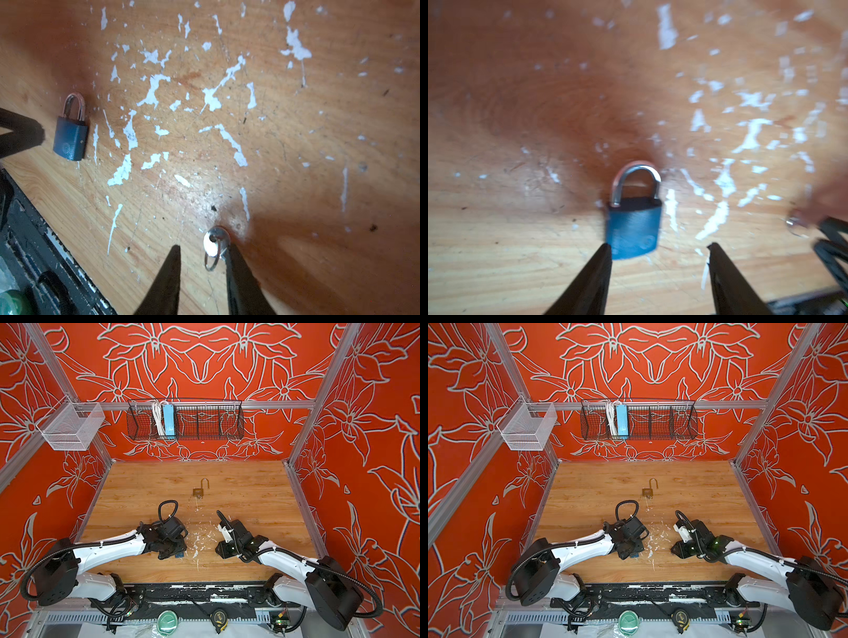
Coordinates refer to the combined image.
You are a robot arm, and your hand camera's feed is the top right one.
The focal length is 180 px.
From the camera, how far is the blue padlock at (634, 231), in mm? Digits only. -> 115
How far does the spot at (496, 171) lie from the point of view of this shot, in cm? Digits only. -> 10
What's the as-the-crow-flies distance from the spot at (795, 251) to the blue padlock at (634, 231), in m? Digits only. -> 0.22
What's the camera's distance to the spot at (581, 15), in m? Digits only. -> 0.09
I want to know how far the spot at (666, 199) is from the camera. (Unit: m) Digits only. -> 0.13
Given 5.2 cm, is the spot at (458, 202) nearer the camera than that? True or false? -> false
